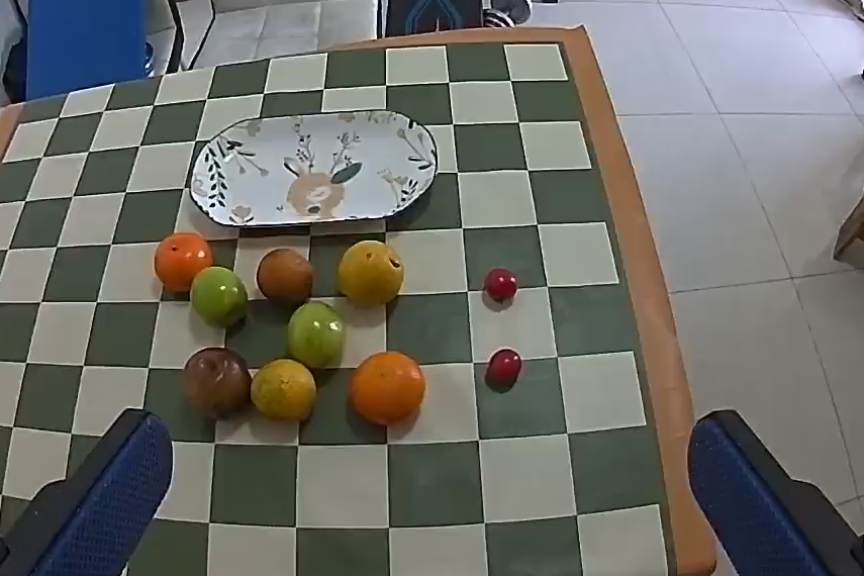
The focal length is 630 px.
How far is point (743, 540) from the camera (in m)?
0.090
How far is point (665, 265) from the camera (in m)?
1.467
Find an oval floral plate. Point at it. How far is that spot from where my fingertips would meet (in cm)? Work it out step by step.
Where the fingertips would meet: pixel (433, 407), depth ≈ 12.9 cm
Oval floral plate: pixel (222, 177), depth ≈ 69.9 cm
Ahead = object depth - fingertip depth = 69.9 - 12.9 = 57.0 cm
Right of the fingertips ≈ -24.1 cm
Down from the fingertips ≈ -10.4 cm
Distance = sqrt(ahead^2 + right^2 + down^2) = sqrt(57.0^2 + (-24.1)^2 + (-10.4)^2) = 62.8 cm
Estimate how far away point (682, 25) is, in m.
2.026
